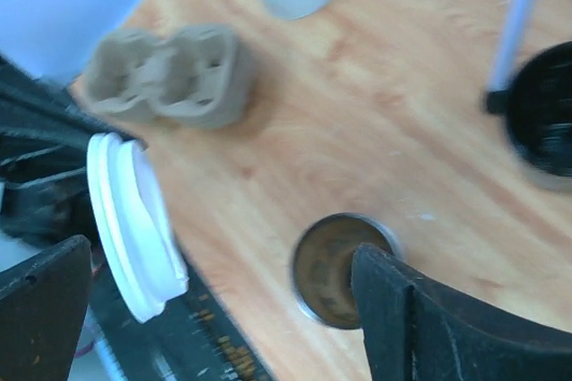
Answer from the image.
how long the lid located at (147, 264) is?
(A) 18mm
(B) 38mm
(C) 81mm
(C)

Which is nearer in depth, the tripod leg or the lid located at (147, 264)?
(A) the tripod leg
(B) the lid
(B)

